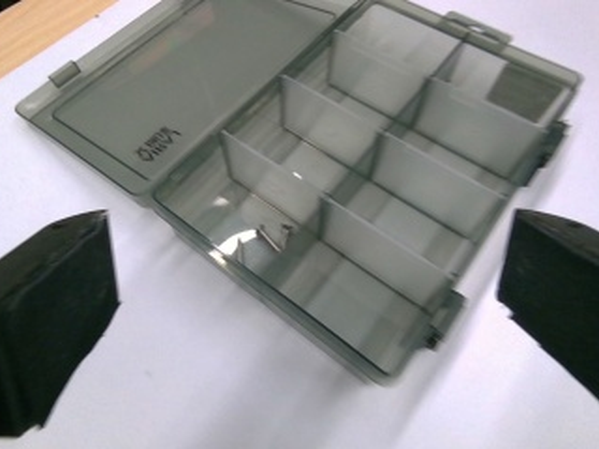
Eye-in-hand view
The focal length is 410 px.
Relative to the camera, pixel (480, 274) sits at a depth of 210 mm.
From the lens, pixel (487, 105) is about 211 mm away.
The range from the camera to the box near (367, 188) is 233 mm.
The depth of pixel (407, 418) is 177 mm.
